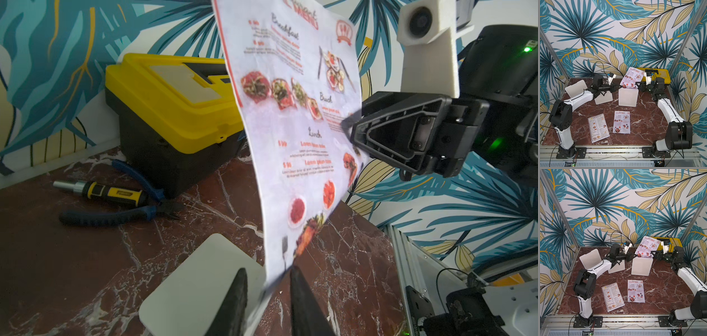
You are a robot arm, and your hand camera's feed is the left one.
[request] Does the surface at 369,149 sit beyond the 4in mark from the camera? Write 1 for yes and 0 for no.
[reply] 1
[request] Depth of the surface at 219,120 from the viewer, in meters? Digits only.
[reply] 0.296
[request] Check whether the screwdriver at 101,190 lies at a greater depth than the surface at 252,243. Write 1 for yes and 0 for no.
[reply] 0
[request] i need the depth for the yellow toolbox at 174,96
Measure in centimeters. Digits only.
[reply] 25.8
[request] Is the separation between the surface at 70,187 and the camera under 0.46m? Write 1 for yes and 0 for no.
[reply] 1
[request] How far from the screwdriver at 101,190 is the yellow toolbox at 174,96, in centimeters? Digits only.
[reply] 17.8
